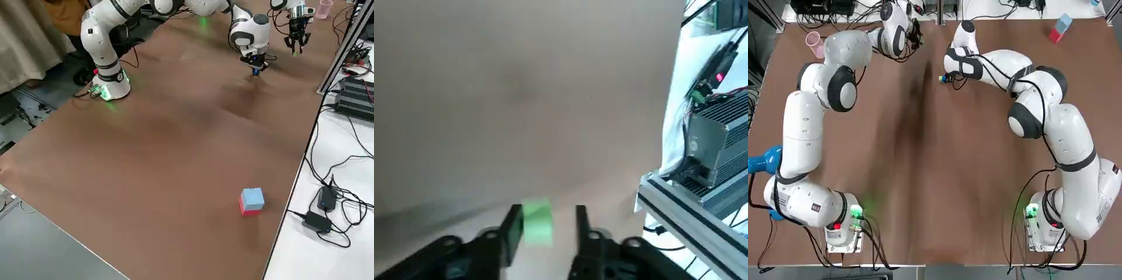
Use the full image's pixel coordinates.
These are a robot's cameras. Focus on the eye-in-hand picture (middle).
Work out how the tool tip must move in its own frame to touch the green cube seen at column 536, row 220.
-> Left: 0.009 metres, then down: 0.003 metres, then forward: 0.000 metres
